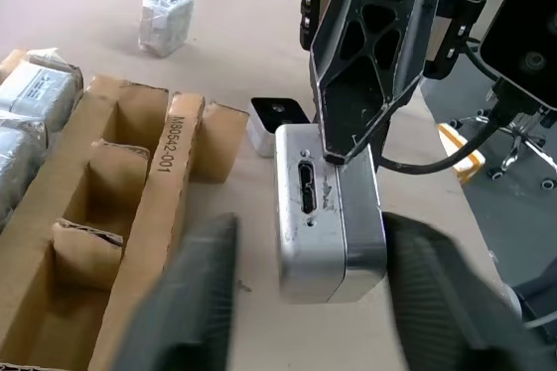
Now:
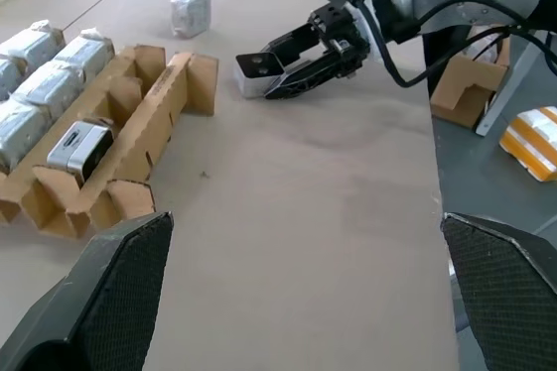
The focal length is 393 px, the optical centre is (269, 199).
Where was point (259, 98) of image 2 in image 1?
hidden
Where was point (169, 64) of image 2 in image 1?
[170, 113]
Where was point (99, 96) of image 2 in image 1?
[76, 175]
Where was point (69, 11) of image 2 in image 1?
out of view
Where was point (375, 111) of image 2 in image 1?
[408, 175]
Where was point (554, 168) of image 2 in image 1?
hidden
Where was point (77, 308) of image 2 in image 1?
on the gripper
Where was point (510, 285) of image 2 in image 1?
on the gripper
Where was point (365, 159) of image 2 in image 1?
hidden
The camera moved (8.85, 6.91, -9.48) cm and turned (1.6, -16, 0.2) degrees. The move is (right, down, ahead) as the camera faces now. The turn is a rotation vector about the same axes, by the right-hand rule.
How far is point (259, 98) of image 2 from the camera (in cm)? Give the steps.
Match in image 1: hidden, so can't triangulate
Estimated depth ≈ 35.6 cm
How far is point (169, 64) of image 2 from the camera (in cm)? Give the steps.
Match in image 1: (170, 113)
Lens distortion: small
With the camera's turn undone = (170, 113) rotated by (-1.6, 16, -0.2) degrees = (282, 127)
Disparity in x = 282 - 169 = 113 px
Pixels from centre = 282 - 269 = 13 px
Depth = (focal length × move right - pixels from centre × move ahead) / disparity = (393 × 8.85 - 13 × (-9.48)) / 113 = (3478.05 - (-123.24)) / 113 = 3601.29 / 113 = 31.9 cm
